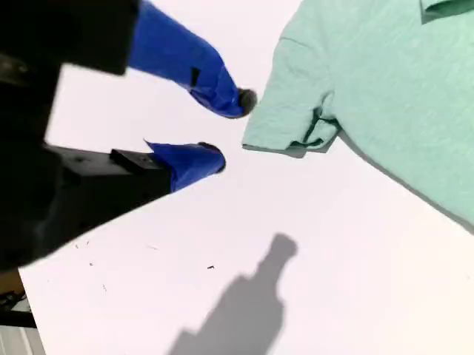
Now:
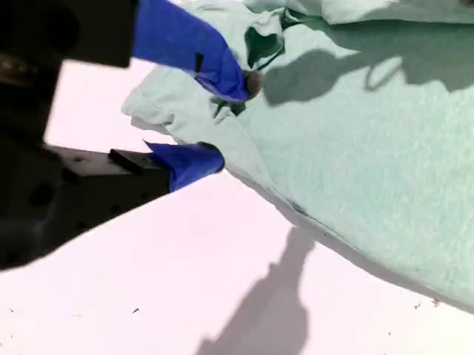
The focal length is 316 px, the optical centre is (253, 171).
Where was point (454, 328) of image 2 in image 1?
out of view
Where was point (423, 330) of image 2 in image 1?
out of view
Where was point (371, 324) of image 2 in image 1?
out of view
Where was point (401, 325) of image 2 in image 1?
out of view
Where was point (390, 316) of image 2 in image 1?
out of view
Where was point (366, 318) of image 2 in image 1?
out of view
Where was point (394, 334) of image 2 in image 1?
out of view
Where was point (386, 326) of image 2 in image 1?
out of view
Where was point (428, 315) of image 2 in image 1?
out of view
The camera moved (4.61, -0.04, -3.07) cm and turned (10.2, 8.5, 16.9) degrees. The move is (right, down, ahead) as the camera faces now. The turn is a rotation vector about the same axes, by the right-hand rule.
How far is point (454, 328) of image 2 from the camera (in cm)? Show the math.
In image 1: out of view, so can't triangulate
Estimated depth ≈ 12.7 cm
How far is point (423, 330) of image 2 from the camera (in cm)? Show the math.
In image 1: out of view, so can't triangulate
Estimated depth ≈ 13.2 cm
